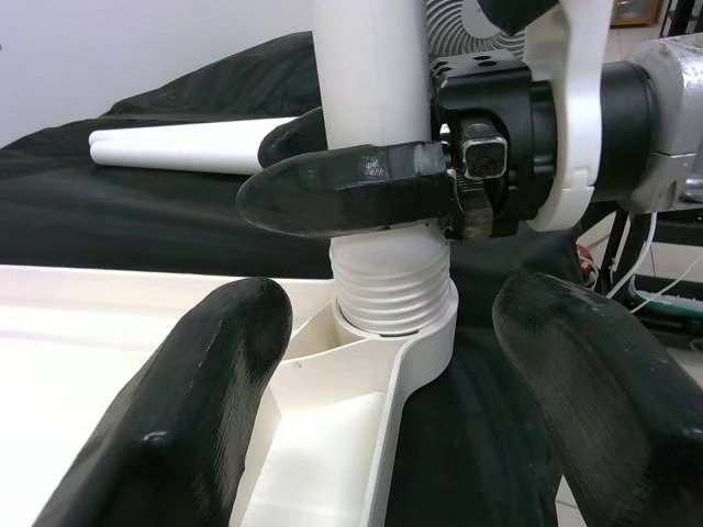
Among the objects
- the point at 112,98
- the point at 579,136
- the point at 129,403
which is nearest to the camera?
the point at 129,403

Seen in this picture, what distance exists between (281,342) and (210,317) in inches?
0.96

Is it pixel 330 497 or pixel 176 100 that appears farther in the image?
pixel 176 100

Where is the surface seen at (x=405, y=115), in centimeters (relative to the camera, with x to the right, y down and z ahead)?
(1.6, -4.5, 13.4)

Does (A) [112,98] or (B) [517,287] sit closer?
(B) [517,287]

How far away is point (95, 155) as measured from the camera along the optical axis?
0.49 m

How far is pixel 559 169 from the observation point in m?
0.13

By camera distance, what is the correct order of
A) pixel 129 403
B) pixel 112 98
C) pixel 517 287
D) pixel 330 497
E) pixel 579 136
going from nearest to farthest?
1. pixel 129 403
2. pixel 517 287
3. pixel 579 136
4. pixel 330 497
5. pixel 112 98

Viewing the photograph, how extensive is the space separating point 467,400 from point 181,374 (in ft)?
0.57

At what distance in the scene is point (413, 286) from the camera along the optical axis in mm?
185

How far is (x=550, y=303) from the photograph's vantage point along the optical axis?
80 millimetres

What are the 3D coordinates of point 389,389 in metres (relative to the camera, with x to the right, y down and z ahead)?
(0.015, 0.053, 0.184)

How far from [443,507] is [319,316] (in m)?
0.10

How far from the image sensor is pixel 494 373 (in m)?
0.22

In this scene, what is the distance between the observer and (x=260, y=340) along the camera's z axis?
8.3 cm

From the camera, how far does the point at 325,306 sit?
22.2 cm

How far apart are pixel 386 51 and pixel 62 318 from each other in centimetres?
27.3

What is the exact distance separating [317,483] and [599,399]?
149 mm

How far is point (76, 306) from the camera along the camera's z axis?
285 mm

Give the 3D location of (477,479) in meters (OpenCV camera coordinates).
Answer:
(0.051, 0.090, 0.180)

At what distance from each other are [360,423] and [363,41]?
0.16 meters

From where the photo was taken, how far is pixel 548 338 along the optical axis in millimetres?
78
